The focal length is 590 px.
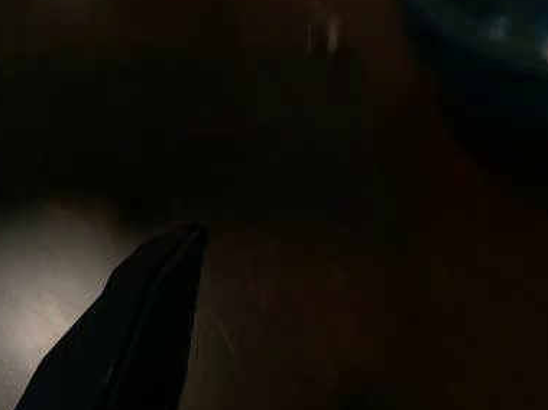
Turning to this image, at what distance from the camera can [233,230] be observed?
191 mm

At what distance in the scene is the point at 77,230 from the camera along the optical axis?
20.0cm

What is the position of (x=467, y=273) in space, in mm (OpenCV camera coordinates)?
(59, 21, 175)

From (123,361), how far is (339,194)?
0.130 metres

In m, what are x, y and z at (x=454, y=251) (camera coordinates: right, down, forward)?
(0.056, 0.015, 0.179)

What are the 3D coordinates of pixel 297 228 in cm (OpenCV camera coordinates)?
(0.7, 0.8, 18.9)

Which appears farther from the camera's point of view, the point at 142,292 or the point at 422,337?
the point at 422,337

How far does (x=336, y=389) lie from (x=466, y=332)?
0.041 m

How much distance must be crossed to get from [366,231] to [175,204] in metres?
0.064

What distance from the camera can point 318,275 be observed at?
180 millimetres

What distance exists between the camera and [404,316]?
0.560 feet

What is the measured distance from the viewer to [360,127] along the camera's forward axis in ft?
0.678

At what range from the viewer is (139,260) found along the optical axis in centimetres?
9.1

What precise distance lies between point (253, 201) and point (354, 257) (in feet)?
0.129

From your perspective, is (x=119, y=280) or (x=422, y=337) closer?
(x=119, y=280)

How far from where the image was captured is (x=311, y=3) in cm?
24.0

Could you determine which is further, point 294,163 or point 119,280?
point 294,163

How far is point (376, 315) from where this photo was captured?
172mm

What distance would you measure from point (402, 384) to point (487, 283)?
4.1 centimetres

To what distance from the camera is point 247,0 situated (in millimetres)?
244
